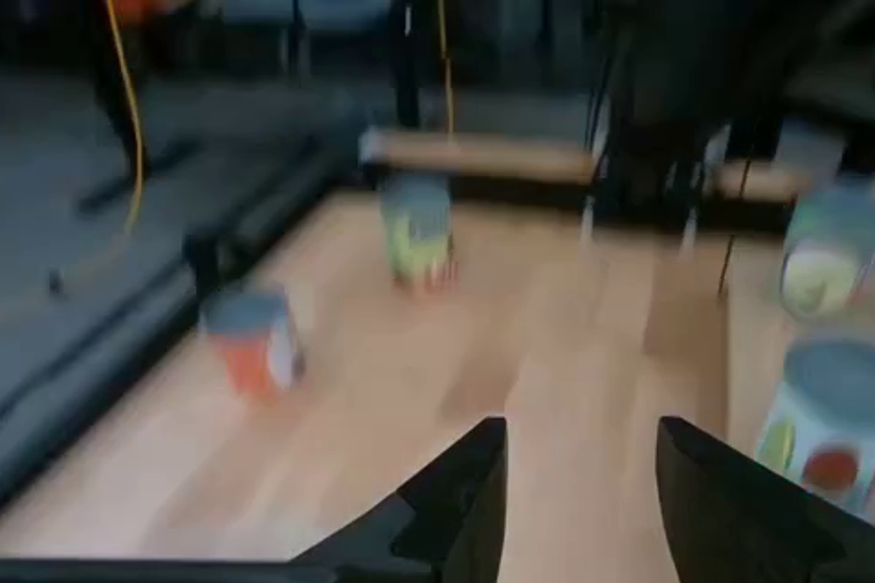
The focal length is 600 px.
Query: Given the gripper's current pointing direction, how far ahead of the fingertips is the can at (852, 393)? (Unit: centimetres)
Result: Approximately 16.3 centimetres.
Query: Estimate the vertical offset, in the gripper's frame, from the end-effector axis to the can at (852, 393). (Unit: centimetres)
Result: Shift 6.8 centimetres down.
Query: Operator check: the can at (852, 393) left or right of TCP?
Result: Going by the photo, right.
